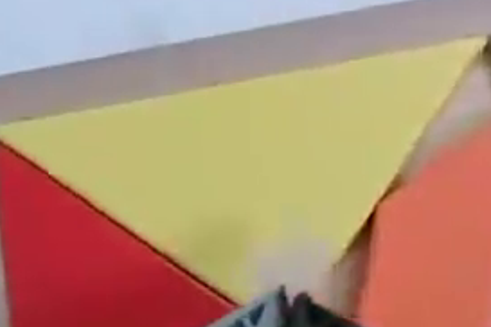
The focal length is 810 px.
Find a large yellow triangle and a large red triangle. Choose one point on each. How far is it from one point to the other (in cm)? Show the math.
Large yellow triangle: pixel (225, 173), depth ≈ 15.4 cm
Large red triangle: pixel (98, 304), depth ≈ 15.0 cm
Gap across the image ≈ 3.3 cm
Depth gap = 15.4 − 15.0 = 0.4 cm
Straight-line distance = √(gap across the image² + depth gap²) = √(3.3² + 0.4²) = 3.3 cm
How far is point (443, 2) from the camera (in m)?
0.163
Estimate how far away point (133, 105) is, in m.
0.158
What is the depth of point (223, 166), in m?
0.154
